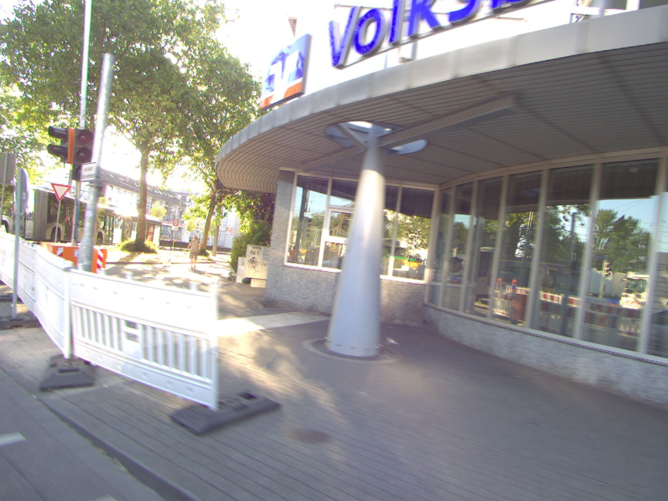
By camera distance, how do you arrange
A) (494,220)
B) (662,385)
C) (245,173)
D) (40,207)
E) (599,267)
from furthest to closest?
(40,207) > (245,173) > (494,220) > (599,267) > (662,385)

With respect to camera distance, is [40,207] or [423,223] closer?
[423,223]

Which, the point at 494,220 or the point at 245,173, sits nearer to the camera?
the point at 494,220

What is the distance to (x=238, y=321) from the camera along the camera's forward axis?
755 centimetres

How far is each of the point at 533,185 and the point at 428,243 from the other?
9.14ft

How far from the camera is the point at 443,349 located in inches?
270

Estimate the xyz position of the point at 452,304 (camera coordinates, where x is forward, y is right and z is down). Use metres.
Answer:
(8.35, 2.42, 1.07)

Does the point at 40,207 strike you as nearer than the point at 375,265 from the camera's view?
No

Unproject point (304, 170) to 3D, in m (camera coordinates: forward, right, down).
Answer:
(8.64, -0.60, -1.61)

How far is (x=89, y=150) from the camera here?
7.15m

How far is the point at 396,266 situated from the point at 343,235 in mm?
1360

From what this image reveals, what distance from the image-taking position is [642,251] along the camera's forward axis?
539 cm

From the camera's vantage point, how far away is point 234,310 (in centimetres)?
857

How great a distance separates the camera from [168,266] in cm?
1938

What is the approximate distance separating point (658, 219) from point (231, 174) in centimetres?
913

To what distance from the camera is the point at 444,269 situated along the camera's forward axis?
901cm

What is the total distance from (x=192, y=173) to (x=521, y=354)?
3787 cm

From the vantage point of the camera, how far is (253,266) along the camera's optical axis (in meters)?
13.1

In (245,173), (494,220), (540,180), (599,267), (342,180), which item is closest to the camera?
(599,267)

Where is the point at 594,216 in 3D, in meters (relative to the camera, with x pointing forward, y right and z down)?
(5.56, 3.52, -0.45)

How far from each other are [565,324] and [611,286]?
0.82 metres

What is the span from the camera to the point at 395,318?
898cm

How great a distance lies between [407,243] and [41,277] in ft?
21.8
